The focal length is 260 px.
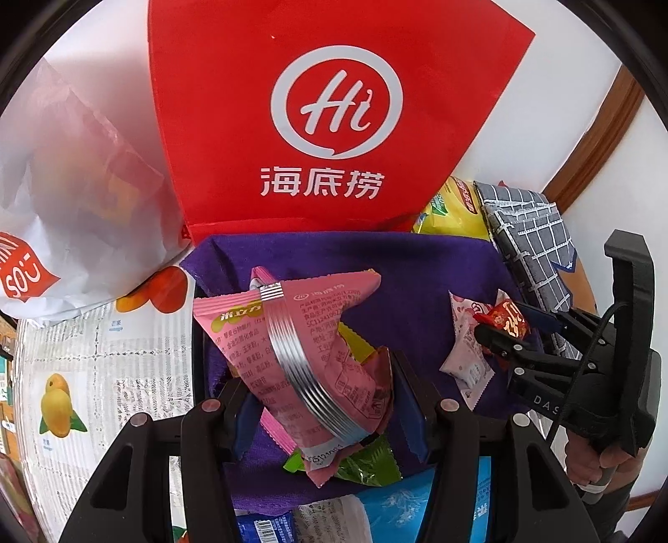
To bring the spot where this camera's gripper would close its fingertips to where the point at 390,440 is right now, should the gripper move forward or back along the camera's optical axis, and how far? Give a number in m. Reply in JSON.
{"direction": "forward", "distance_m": 0.044}

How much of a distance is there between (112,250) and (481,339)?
1.001 ft

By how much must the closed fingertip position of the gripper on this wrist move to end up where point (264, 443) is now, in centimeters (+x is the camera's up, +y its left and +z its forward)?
(-7.8, 4.8, 3.1)

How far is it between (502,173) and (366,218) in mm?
344

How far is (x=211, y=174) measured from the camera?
15.4 centimetres

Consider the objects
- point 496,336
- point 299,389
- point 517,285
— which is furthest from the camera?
point 517,285

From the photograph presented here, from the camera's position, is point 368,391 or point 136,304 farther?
point 136,304

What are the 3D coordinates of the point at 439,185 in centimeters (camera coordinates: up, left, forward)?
(9.5, -10.0, 20.4)

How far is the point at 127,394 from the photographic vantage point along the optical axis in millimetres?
153

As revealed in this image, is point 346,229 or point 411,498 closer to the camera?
point 411,498

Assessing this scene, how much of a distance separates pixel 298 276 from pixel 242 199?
0.289 feet

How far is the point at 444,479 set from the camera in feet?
0.146

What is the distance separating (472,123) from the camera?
0.465 ft

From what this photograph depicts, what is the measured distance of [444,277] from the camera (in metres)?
0.266

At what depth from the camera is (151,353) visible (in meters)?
0.177

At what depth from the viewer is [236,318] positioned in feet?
0.288

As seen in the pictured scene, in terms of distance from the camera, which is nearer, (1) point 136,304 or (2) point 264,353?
(2) point 264,353

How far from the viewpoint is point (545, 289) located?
0.233 m

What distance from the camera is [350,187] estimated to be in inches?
7.57

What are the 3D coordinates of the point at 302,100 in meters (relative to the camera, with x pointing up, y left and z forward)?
(0.113, 0.016, 0.121)

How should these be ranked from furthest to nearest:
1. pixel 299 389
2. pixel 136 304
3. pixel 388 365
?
1. pixel 136 304
2. pixel 388 365
3. pixel 299 389

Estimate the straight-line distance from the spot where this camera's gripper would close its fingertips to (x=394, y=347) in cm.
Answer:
10.7

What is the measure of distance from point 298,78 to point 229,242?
0.472ft

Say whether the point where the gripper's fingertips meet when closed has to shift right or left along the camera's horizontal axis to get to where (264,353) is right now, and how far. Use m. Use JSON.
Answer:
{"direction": "left", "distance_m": 0.022}

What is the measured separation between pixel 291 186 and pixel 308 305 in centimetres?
12.6

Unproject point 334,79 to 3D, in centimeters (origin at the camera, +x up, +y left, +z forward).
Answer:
(12.2, -0.3, 11.1)

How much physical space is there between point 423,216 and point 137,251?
0.950 ft
